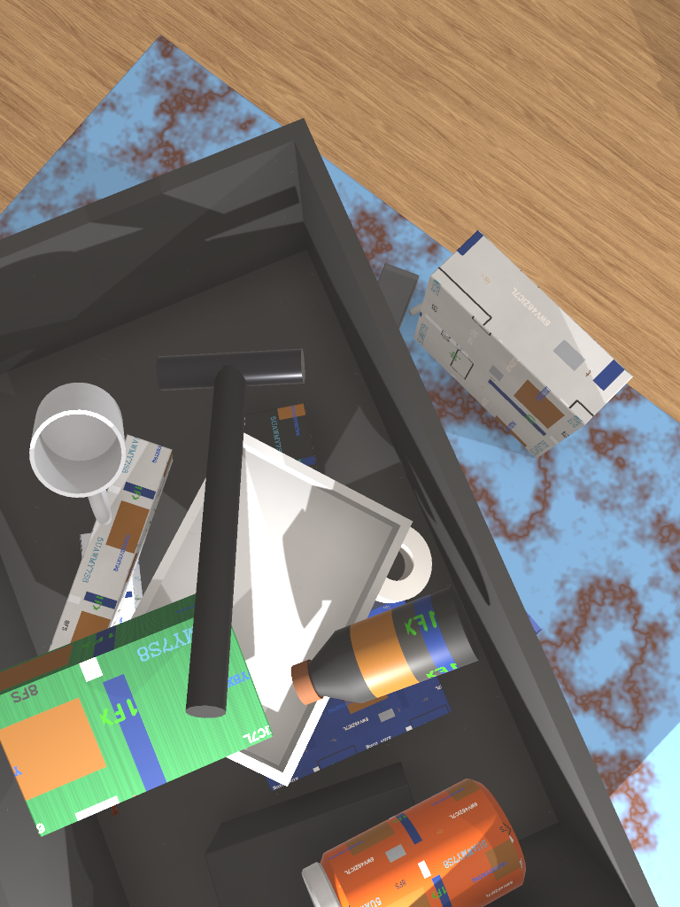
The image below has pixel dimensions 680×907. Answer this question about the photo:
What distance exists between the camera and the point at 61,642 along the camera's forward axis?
705mm

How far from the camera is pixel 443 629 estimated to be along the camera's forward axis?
0.63 metres

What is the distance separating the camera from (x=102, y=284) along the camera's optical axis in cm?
77.2

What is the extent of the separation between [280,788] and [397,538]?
269 millimetres

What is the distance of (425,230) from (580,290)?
300 mm

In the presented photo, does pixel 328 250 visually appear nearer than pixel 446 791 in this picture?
No

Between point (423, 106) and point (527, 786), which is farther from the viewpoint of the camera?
point (423, 106)

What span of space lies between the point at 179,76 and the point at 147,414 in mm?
344

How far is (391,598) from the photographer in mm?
738

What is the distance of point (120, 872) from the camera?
2.633 ft

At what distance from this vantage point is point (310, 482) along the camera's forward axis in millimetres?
725

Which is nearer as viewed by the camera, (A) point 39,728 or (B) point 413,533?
(A) point 39,728

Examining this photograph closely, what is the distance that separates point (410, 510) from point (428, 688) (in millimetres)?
166

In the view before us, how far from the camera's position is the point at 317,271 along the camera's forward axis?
87.5 cm

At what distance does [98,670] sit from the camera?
594mm

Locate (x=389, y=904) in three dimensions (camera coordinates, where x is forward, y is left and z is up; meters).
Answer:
(0.624, -0.033, -0.307)

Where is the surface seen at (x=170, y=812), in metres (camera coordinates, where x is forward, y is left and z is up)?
(0.810, 0.150, -0.317)
